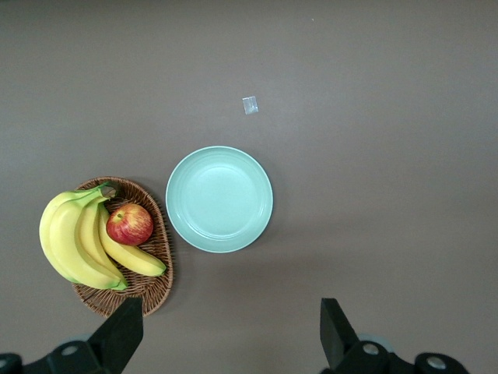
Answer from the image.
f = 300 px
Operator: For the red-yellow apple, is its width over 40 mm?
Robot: Yes.
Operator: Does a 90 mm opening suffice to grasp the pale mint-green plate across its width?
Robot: No.
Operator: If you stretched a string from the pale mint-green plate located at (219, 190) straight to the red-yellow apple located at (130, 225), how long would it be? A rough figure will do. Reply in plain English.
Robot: ~167 mm
